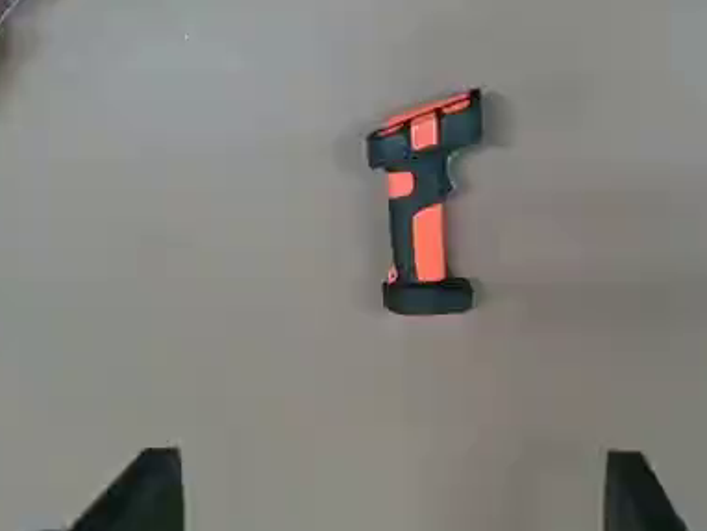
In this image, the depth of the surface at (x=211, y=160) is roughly 26.0 inches.
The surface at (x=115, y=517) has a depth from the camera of 4.7 inches.
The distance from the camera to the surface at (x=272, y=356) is 27.2 inches.
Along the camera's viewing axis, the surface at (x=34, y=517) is 29.6 inches out.
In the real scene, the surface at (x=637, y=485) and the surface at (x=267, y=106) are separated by 22.4 inches, point to point.
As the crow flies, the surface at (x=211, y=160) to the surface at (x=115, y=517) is 22.2 inches.
